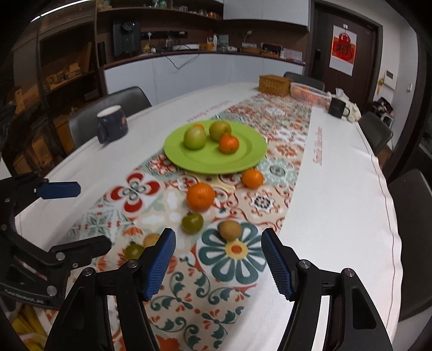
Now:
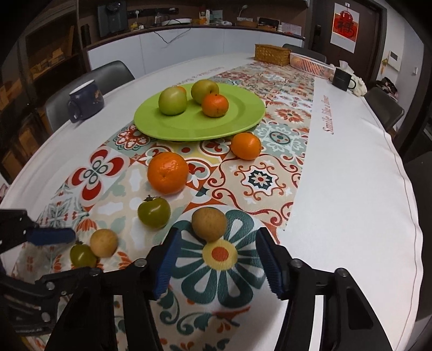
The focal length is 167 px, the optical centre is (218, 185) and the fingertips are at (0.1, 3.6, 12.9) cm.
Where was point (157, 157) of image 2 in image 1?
[194, 185]
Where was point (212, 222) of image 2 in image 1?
[233, 228]
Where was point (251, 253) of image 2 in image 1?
[257, 249]
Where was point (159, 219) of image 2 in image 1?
[197, 227]
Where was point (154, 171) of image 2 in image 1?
[193, 195]
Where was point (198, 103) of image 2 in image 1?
[215, 140]
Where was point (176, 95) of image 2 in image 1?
[199, 134]
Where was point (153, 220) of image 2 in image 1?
[193, 228]
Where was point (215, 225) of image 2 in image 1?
[234, 230]
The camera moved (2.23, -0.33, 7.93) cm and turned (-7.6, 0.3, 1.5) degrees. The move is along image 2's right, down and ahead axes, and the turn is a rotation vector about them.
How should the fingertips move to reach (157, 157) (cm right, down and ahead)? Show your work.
Match in image 1: (194, 185)
Lens distortion: small
Corrected for the turn = (194, 185) rotated by (7.6, -0.3, -1.5) degrees = (193, 163)
Shift in x = 193 - 157 = 36 px
Pixels from centre = 193 - 218 = -25 px
Depth = (focal length * move right - pixels from centre * move ahead) / shift = (167 * 2.23 - (-25) * 7.93) / 36 = (372.41 - (-198.25)) / 36 = 570.66 / 36 = 15.9 cm
Right of the camera ~ -6.1 cm
Down from the camera ~ -2.9 cm
Offset = (right, down, depth) - fingertips = (-6.1, -2.9, 15.9) - (0.1, 3.6, 12.9) = (-6.2, -6.5, 3.0) cm
Would closing now pinch that exact spot? no
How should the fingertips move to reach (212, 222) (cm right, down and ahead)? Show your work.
Match in image 1: (233, 228)
Lens distortion: small
Corrected for the turn = (233, 228) rotated by (7.6, -0.3, -1.5) degrees = (233, 205)
Shift in x = 233 - 212 = 21 px
Pixels from centre = 233 - 218 = 15 px
Depth = (focal length * move right - pixels from centre * move ahead) / shift = (167 * 2.23 - 15 * 7.93) / 21 = (372.41 - 118.95) / 21 = 253.46 / 21 = 12.1 cm
Right of the camera = (x - centre x) * depth / focal length = (212 - 218) * 12.1 / 167 = -0.4 cm
Down from the camera = (y - centre y) * depth / focal length = (222 - 185) * 12.1 / 167 = 2.7 cm
Offset = (right, down, depth) - fingertips = (-0.4, 2.7, 12.1) - (0.1, 3.6, 12.9) = (-0.5, -0.9, -0.8) cm
Would closing now pinch that exact spot? maybe
